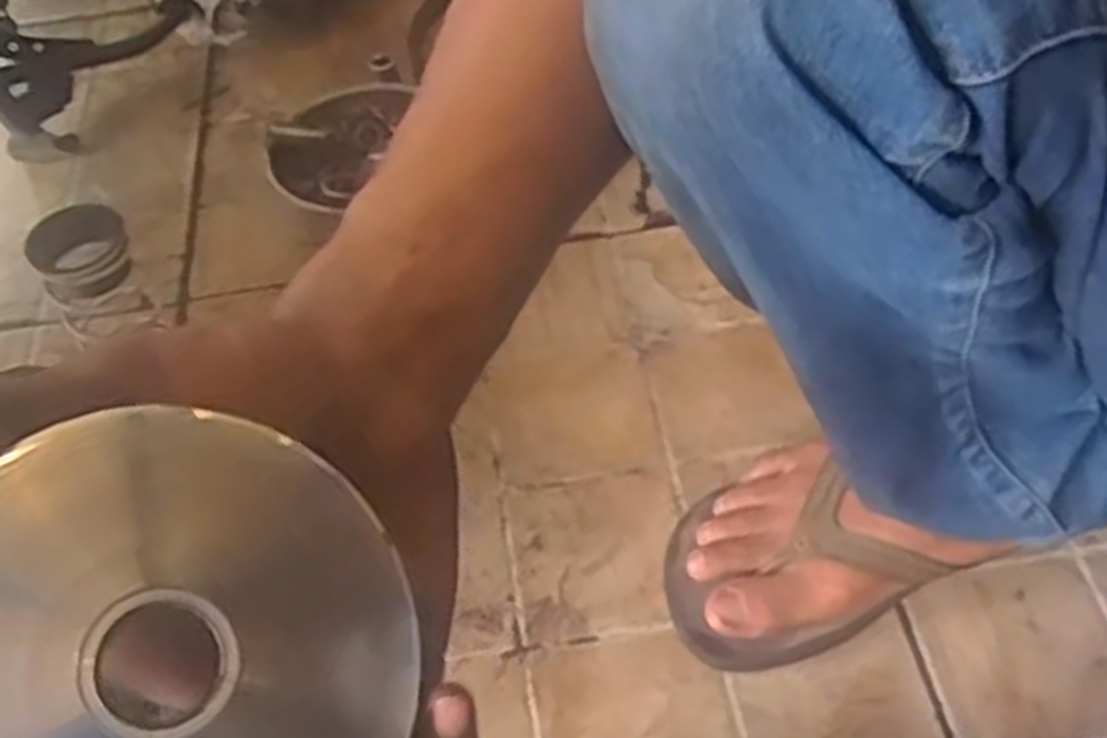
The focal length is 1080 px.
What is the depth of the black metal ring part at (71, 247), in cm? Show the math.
Edge pixels: (24, 253), (129, 253)
Actual size: about 6.3 cm
Size in pixels = 129 - 24 = 105 px
Distance from the camera = focal length * actual size / size in pixels = 1080 * 6.3 / 105 = 64.8 cm
